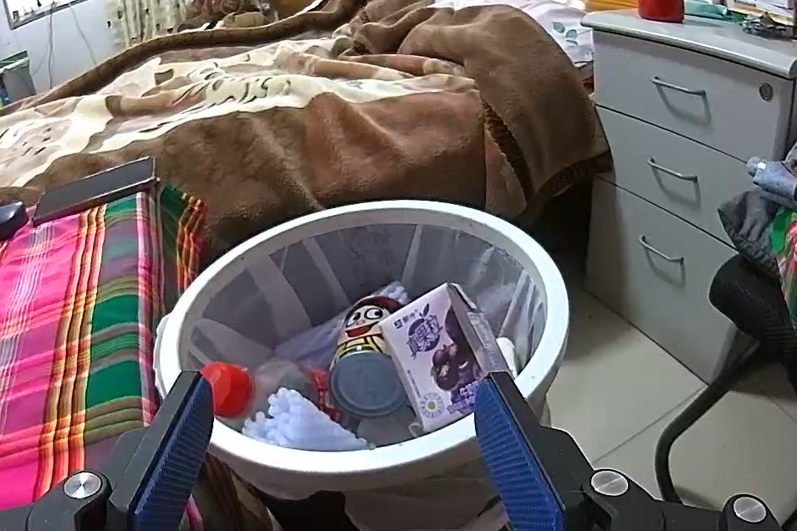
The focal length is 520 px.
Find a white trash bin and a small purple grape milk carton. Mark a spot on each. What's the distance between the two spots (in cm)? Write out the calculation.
White trash bin: at (390, 524), depth ≈ 22.7 cm
Small purple grape milk carton: at (441, 343), depth ≈ 27.0 cm
Difference in the image plane ≈ 9.0 cm
Depth difference = 27.0 - 22.7 = 4.3 cm
Straight-line distance = sqrt(difference in the image plane^2 + depth difference^2) = sqrt(9.0^2 + 4.3^2) = 10.0 cm
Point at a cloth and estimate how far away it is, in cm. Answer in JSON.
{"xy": [47, 317], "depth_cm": 35.0}
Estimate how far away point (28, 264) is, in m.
0.433
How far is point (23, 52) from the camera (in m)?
2.283
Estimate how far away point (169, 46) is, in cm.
156.6
